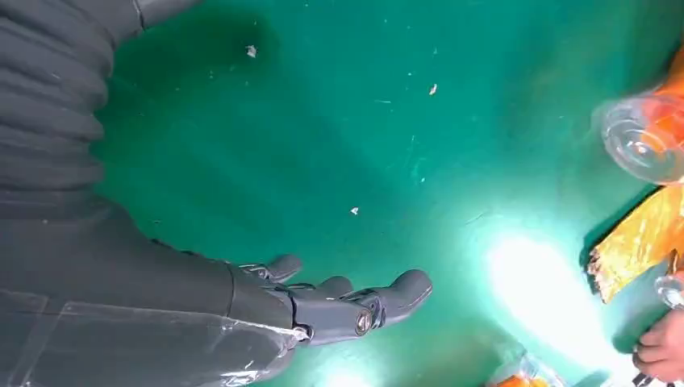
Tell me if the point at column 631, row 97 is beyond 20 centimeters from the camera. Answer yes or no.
Yes
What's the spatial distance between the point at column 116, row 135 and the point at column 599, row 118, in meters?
0.294 meters
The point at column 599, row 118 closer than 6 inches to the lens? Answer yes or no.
No
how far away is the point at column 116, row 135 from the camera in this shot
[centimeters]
13.6 centimeters
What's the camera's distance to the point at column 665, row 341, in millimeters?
503 millimeters
